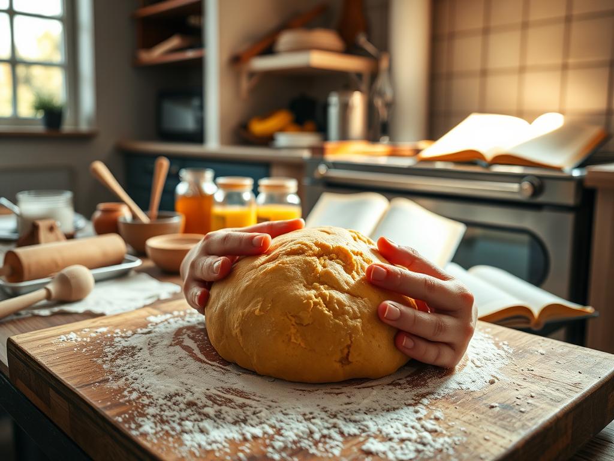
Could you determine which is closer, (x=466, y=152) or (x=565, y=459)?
(x=565, y=459)

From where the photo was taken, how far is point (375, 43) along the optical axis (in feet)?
8.86

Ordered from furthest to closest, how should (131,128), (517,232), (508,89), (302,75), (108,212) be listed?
(131,128), (302,75), (508,89), (517,232), (108,212)

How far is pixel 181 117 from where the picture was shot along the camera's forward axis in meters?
3.20

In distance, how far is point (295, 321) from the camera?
0.57 meters

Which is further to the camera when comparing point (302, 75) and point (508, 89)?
point (302, 75)

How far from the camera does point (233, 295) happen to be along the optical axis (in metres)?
0.62

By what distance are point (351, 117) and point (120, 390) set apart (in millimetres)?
1935

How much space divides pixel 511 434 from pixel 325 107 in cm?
258

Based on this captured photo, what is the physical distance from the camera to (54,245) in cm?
92

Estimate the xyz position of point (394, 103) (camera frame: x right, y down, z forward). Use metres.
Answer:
(0.40, -0.58, 2.47)

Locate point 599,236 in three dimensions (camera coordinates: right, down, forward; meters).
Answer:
(0.76, 0.01, 1.39)

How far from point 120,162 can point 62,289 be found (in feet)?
9.27

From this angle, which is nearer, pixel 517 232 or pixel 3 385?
pixel 3 385

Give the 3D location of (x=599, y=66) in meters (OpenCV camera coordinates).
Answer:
(1.09, -0.61, 2.00)

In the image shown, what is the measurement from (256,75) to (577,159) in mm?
1767

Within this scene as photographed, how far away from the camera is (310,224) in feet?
3.91

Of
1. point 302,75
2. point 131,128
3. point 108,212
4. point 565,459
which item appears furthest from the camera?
point 131,128

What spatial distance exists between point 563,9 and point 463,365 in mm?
1953

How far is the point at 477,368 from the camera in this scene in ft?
1.91

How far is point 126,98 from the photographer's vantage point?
349 centimetres

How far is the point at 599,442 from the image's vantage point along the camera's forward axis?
57 cm

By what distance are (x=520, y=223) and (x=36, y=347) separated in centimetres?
128
